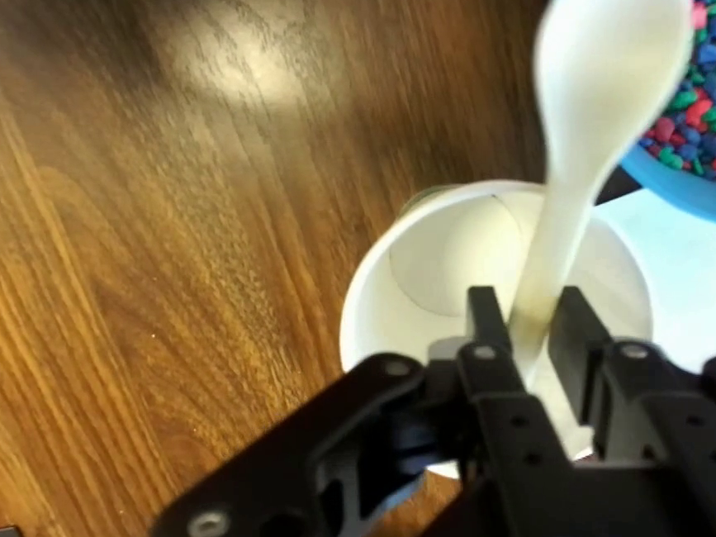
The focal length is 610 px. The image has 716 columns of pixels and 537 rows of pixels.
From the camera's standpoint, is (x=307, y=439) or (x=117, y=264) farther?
(x=117, y=264)

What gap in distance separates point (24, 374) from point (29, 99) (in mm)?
126

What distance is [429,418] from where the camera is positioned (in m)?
0.12

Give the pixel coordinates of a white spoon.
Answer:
[607,61]

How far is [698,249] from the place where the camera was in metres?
0.28

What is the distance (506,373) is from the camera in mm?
117

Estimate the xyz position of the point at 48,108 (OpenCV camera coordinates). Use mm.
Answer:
(-128, -66, 265)

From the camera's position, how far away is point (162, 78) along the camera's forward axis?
0.853 feet

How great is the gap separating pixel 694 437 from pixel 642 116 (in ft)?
0.22

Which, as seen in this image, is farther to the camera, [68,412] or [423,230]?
[68,412]

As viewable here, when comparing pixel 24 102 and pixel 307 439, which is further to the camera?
pixel 24 102

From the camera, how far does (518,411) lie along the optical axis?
0.10 m

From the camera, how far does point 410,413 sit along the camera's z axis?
116 mm

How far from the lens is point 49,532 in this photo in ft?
1.06

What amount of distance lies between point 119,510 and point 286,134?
209 millimetres

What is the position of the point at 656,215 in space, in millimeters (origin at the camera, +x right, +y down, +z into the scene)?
(140, -25, 271)

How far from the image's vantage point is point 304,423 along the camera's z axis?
4.11 inches

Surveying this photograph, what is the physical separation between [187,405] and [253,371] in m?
0.04
